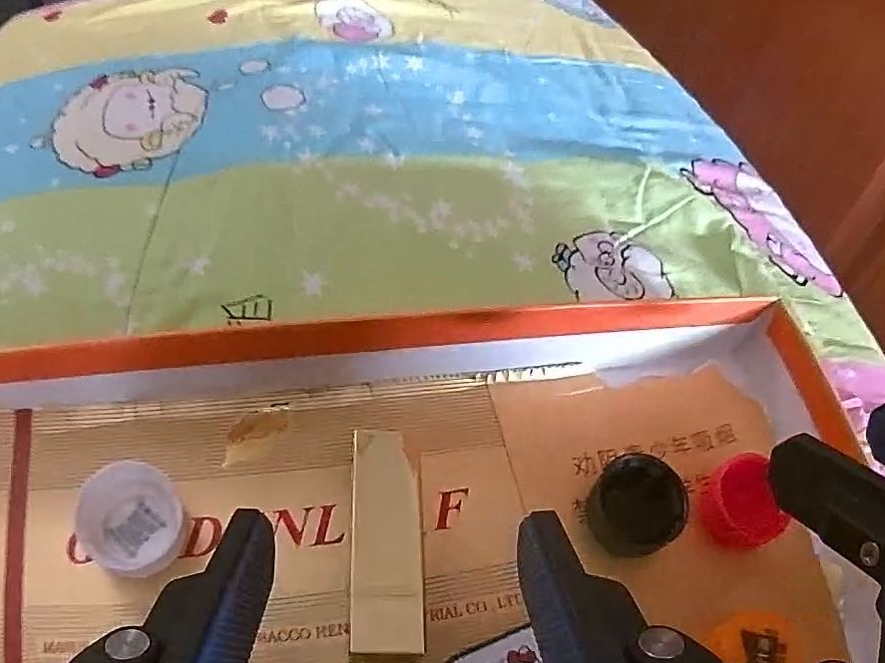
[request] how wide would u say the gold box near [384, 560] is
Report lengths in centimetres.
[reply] Roughly 1.8 cm.
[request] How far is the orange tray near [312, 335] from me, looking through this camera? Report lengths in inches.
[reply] Roughly 6.6 in.
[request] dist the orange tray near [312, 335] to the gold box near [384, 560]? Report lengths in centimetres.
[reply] Roughly 6.3 cm.
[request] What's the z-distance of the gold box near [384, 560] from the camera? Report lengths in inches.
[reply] Roughly 5.8 in.
